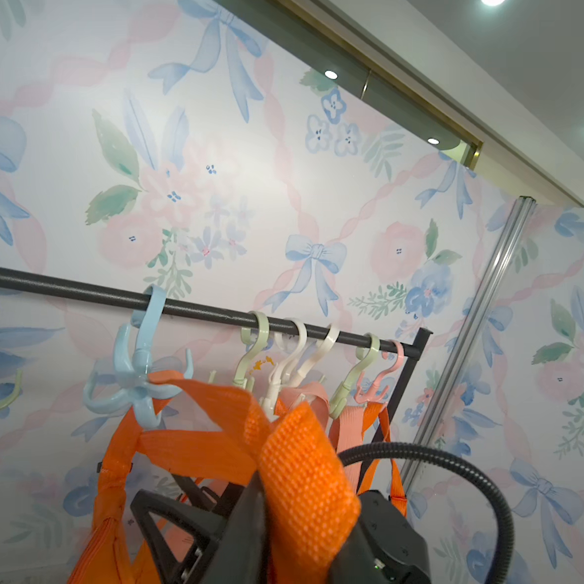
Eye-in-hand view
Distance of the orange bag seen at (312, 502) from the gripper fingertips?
About 2.2 centimetres
